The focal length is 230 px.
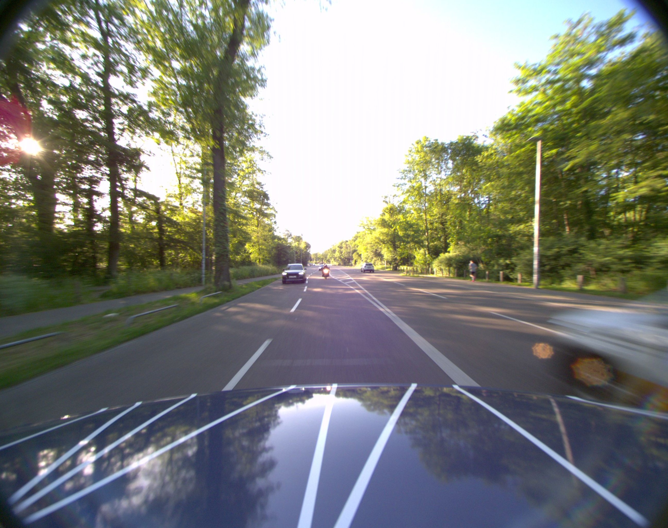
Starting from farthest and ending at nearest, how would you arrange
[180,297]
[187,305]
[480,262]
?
[480,262]
[180,297]
[187,305]

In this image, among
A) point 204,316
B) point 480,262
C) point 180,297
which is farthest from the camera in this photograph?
point 480,262

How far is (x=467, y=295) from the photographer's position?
11.5 m

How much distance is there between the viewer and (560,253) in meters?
14.2

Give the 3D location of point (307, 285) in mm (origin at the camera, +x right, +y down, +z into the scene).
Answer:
(-2209, 1466, 18535)

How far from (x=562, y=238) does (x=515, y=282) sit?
3.94 m

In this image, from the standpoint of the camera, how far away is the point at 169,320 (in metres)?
6.75

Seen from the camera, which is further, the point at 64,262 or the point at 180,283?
the point at 64,262

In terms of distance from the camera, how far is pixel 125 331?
6213mm

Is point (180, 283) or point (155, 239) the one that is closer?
point (180, 283)

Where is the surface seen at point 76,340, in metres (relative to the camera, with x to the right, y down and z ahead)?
(-6.10, 1.73, 5.52)

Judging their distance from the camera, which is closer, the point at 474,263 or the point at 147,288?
the point at 147,288

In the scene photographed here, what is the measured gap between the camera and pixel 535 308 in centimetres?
835

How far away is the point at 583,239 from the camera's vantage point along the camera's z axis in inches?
599

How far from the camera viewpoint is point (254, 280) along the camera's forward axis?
24.1m

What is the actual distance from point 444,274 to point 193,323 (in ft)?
87.6

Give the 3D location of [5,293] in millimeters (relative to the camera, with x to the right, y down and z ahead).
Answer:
(-10166, 819, 7233)

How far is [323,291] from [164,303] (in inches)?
302

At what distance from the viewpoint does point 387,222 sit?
45.1 metres

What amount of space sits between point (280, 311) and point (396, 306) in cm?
447

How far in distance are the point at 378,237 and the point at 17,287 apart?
141 ft

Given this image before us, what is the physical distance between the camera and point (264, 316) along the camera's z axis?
780 centimetres

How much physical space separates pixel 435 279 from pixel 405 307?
51.9 feet
